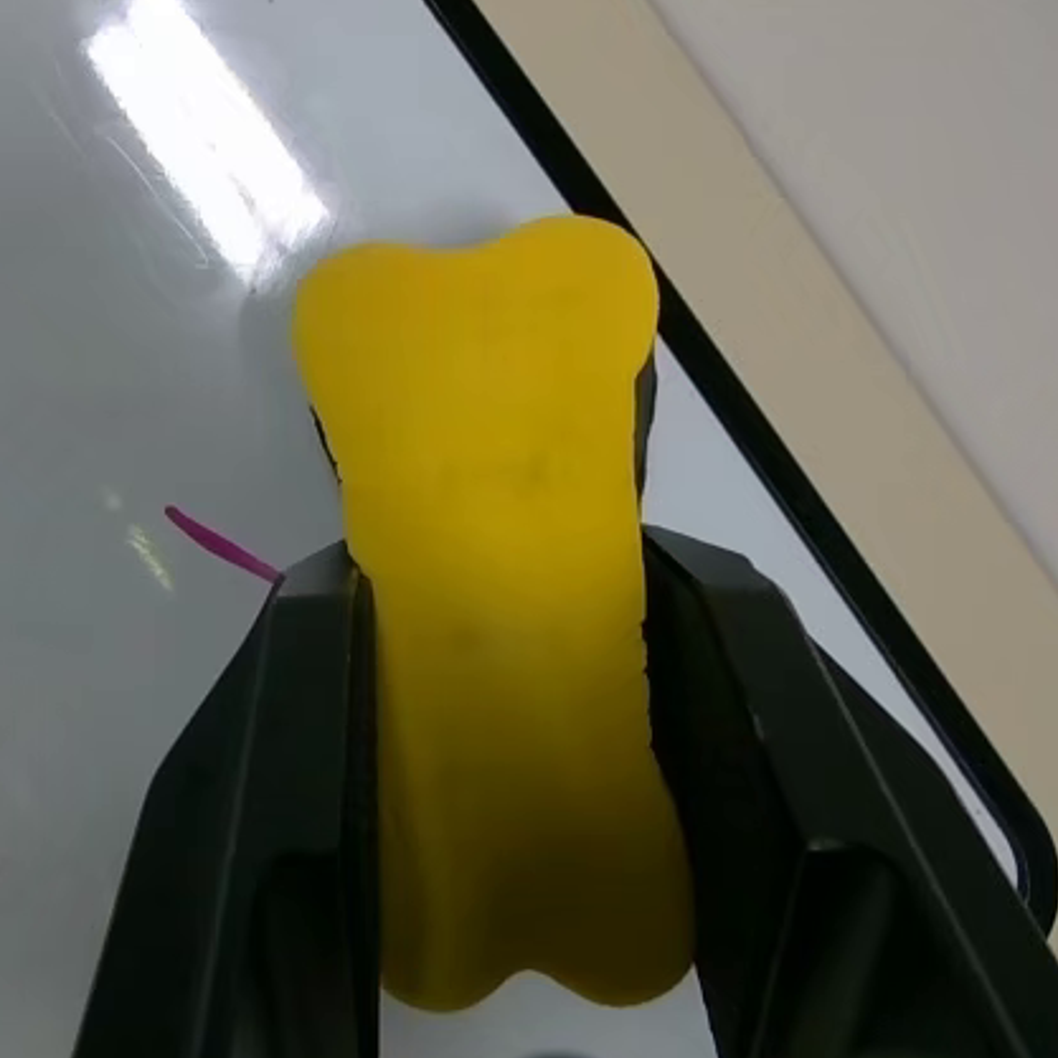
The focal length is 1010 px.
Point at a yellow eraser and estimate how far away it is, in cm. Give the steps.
Pixel: (483, 379)
Opposite edges: (472, 247), (510, 974)
Size in pixels = √((510 − 472)² + (974 − 247)²) = 728 px
True size ≈ 6.3 cm
Distance from the camera = focal length × true size / size in pixels = 1010 × 6.3 / 728 = 8.7 cm
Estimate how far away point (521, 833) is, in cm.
8.0
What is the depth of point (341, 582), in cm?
8.6
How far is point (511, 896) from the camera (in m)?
0.079
